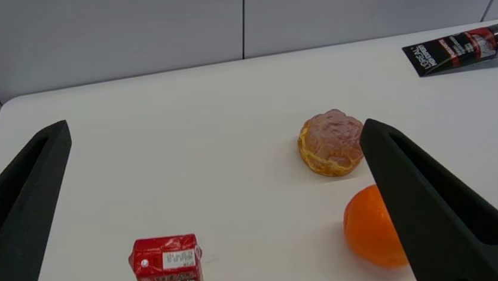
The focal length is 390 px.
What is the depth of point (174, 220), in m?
0.426
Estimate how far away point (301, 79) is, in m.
0.576
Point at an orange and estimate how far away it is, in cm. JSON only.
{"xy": [373, 241], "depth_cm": 33.2}
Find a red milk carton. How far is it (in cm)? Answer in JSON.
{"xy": [165, 257], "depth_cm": 30.0}
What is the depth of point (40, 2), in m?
0.521
